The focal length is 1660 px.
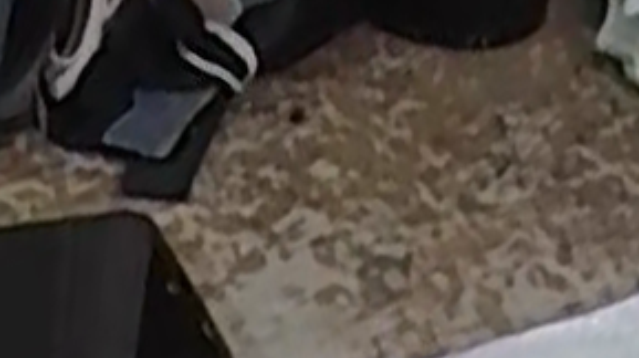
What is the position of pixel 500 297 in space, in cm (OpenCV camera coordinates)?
(4.8, 3.2, 45.6)

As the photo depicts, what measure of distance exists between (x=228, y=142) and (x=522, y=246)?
9.6 centimetres

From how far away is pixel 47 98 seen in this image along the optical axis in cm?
49.9

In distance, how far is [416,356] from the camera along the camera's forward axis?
43.1 cm

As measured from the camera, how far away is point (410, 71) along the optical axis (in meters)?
0.564

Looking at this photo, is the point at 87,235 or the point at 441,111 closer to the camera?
the point at 87,235

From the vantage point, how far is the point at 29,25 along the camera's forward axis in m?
0.492

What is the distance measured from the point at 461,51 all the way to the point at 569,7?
1.88 inches

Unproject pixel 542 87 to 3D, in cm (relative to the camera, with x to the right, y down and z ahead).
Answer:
(7.3, -3.0, 55.5)

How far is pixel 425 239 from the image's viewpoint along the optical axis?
476 mm

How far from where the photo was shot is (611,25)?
581 mm

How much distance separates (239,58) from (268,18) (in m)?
0.021

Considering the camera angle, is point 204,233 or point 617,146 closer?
point 204,233

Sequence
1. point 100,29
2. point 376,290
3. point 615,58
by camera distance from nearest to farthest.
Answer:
point 376,290 → point 100,29 → point 615,58

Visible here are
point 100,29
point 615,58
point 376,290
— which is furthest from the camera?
point 615,58

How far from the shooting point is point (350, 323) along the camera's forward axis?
44.1cm

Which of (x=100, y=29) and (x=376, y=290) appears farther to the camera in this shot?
(x=100, y=29)

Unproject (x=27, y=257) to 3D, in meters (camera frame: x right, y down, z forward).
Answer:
(-0.081, 0.022, 0.456)

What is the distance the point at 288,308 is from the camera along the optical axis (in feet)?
1.451

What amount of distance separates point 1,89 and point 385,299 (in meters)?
0.134

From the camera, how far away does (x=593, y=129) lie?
1.755 feet

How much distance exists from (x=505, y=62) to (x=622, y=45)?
3.9 cm

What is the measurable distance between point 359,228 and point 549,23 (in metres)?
0.148
